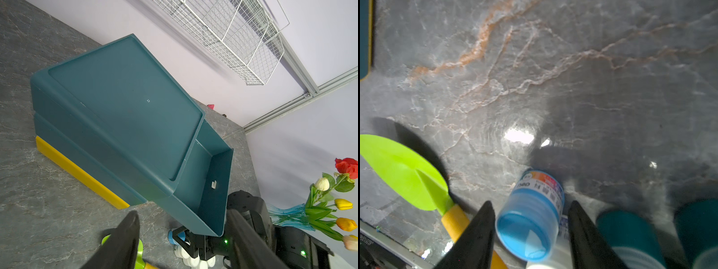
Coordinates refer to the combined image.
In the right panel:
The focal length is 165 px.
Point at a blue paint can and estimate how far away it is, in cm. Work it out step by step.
Pixel: (530, 224)
Edge pixels: (506, 201), (559, 230)
Size in pixels = √((559 - 506)² + (230 - 201)²) = 60 px
Physical size ≈ 3.3 cm
Depth = focal length × physical size / size in pixels = 165 × 3.3 / 60 = 9.1 cm
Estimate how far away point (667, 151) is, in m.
0.080
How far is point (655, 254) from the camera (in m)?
0.078
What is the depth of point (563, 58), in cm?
8.4
